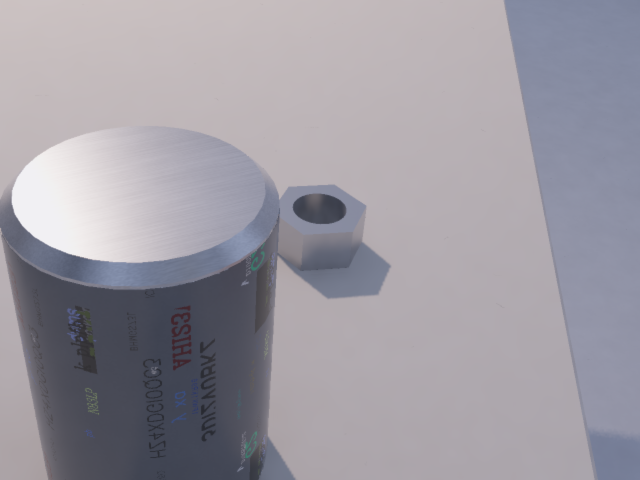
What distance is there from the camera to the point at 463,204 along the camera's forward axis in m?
0.428

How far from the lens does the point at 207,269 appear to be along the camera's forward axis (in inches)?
7.92

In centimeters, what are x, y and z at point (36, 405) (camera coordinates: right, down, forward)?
(-8.3, 4.8, 24.3)

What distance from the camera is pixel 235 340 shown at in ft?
0.727

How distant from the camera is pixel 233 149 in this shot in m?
0.241

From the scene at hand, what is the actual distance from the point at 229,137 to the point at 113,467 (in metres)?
0.261

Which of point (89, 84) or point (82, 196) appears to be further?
point (89, 84)

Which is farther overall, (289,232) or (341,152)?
(341,152)

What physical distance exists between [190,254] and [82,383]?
0.049 m

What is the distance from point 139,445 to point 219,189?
0.074m

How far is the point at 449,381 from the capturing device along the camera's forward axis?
326 mm

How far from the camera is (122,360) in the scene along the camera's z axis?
20.9cm

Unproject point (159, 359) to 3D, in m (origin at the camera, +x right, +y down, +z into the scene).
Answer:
(-0.041, 0.030, 0.211)

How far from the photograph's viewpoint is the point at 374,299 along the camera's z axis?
0.362 meters

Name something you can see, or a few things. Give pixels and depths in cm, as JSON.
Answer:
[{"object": "can", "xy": [145, 303], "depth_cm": 19.9}]

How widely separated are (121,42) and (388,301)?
29.9cm

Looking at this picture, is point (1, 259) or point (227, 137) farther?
point (227, 137)

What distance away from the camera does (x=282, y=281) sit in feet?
1.205
